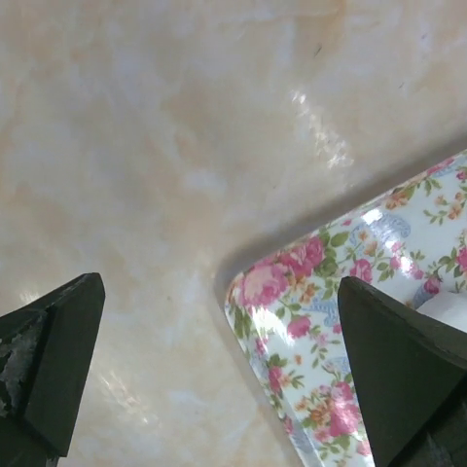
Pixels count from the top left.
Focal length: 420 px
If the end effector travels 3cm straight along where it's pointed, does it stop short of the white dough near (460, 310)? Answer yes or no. yes
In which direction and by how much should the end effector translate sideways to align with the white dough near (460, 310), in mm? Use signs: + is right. 149
